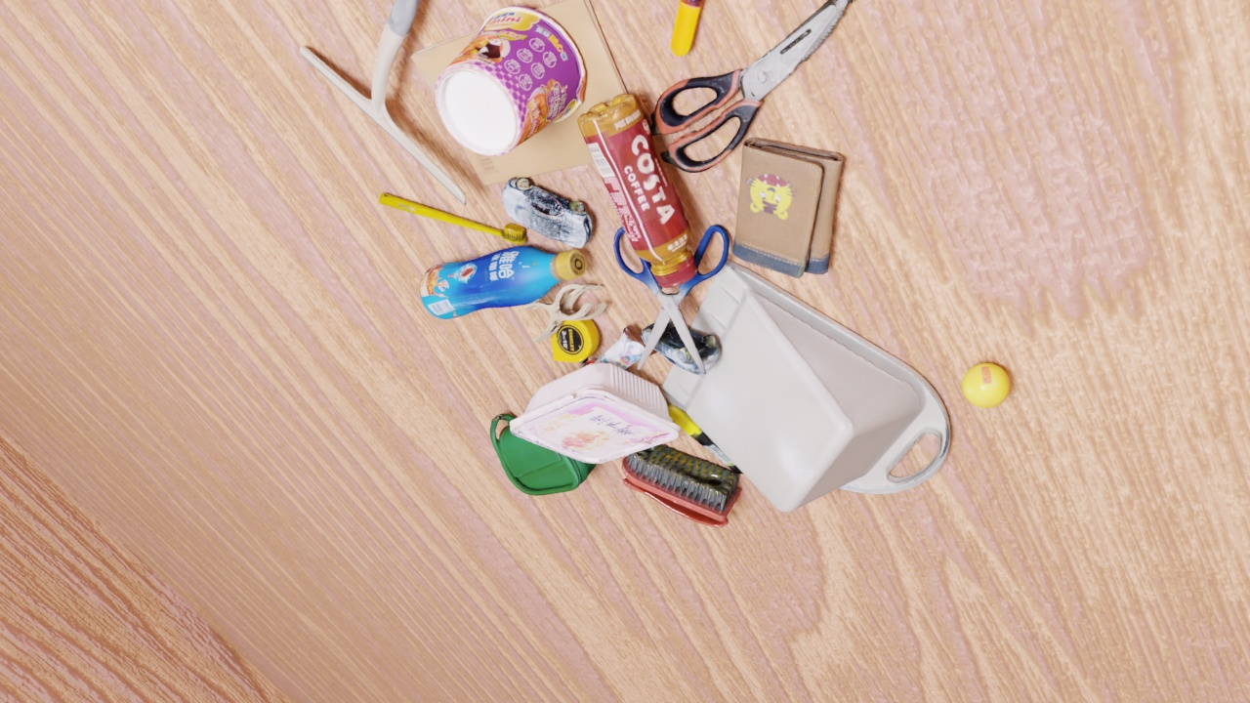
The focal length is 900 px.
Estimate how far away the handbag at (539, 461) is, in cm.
115.6
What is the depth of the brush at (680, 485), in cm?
107.9
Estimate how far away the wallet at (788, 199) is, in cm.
78.6
